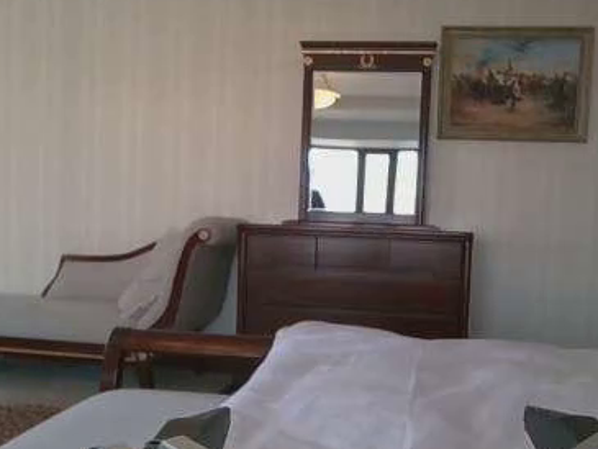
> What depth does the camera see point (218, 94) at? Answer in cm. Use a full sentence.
The depth of point (218, 94) is 370.7 cm.
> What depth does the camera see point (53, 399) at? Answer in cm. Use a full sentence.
The depth of point (53, 399) is 301.4 cm.
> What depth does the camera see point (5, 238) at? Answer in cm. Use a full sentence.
The depth of point (5, 238) is 391.4 cm.
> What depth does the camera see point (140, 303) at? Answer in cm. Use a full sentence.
The depth of point (140, 303) is 316.2 cm.
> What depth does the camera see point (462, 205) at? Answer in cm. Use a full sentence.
The depth of point (462, 205) is 347.8 cm.
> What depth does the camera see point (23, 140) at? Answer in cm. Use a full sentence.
The depth of point (23, 140) is 389.8 cm.
